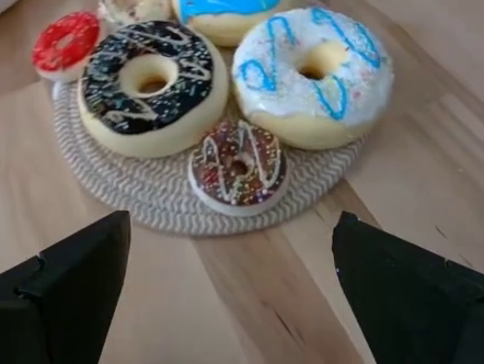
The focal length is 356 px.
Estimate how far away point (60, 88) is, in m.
0.220
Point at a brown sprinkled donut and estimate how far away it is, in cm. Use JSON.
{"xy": [235, 164], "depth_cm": 16.5}
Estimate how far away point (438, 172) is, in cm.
18.4
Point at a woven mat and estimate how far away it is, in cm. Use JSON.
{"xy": [138, 202], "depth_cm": 18.2}
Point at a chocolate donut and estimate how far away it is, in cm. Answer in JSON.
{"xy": [146, 84], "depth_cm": 18.9}
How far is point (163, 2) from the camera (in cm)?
21.9
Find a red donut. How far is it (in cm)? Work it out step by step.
Pixel: (66, 40)
Endpoints: (46, 77), (84, 10)
Apparent size = √((84 - 46)² + (77 - 10)²) = 77 px
Actual size ≈ 4.7 cm
Distance from the camera = focal length × actual size / apparent size = 356 × 4.7 / 77 = 21.7 cm
